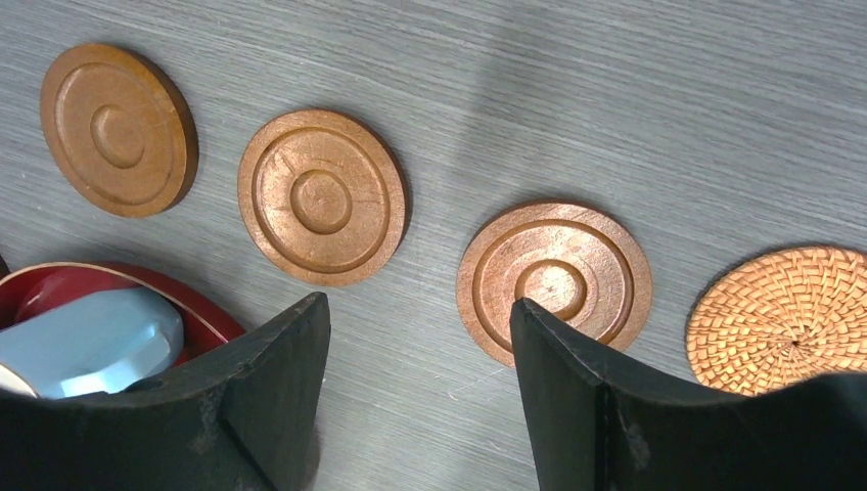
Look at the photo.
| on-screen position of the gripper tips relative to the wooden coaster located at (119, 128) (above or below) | below |
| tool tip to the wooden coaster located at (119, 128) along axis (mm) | 163 |
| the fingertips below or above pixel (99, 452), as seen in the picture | above |
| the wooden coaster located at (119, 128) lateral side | left |
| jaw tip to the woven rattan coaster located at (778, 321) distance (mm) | 214 |
